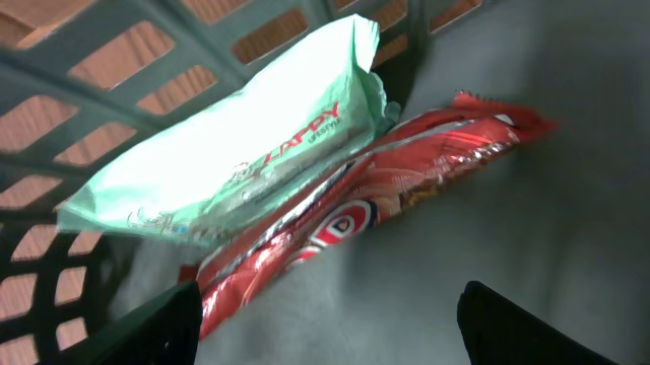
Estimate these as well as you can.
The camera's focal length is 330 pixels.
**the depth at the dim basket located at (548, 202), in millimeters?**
150 mm

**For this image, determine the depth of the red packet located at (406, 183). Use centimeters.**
13.8 cm

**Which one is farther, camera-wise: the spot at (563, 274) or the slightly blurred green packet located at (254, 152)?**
the spot at (563, 274)

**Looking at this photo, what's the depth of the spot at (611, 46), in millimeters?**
151 mm

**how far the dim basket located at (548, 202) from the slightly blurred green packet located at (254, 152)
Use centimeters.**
13.3 cm

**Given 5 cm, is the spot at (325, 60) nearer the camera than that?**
no

